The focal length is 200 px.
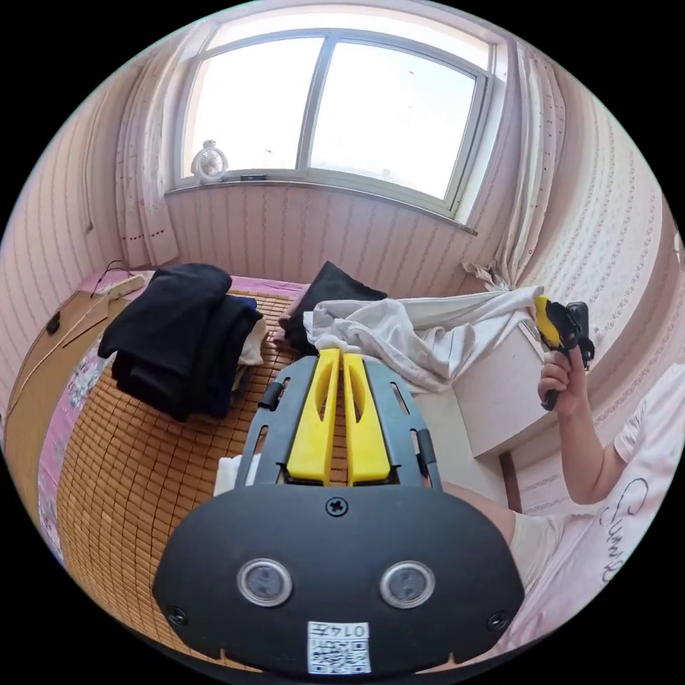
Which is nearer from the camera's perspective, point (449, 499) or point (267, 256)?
point (449, 499)

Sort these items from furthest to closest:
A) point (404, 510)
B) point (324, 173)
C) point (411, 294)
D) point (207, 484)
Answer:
point (411, 294), point (324, 173), point (207, 484), point (404, 510)

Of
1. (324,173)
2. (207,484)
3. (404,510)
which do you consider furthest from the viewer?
(324,173)

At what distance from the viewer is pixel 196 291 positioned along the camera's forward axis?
0.291 meters

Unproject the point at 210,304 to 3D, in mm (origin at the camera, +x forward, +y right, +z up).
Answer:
(303, -241, 80)

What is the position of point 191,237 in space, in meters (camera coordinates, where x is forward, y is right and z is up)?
(0.989, -1.051, 0.756)

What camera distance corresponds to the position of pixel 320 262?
1.192 m

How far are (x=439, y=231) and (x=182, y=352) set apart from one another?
1.309 meters

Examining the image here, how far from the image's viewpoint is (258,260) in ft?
3.848

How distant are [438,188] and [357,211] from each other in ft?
1.972

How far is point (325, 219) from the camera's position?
0.987 meters

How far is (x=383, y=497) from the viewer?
4.7 cm

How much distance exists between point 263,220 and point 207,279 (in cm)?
92.1

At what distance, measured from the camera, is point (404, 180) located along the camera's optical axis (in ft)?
3.125

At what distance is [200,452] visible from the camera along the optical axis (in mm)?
298

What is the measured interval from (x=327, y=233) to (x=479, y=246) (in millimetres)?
975

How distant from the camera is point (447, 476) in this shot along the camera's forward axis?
853 mm

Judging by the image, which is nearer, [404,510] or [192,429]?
[404,510]

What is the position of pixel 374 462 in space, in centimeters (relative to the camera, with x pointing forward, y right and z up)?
(6.3, 1.0, -3.9)

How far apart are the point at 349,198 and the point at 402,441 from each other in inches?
46.44

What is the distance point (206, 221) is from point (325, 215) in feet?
2.529

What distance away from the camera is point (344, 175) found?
35.75 inches
